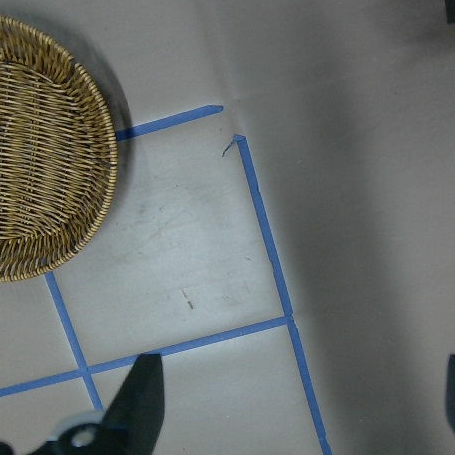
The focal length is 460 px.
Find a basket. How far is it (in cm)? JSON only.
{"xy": [21, 114], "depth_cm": 45.2}
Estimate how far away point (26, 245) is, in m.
0.473
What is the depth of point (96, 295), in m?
0.494
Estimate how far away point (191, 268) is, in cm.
48.9
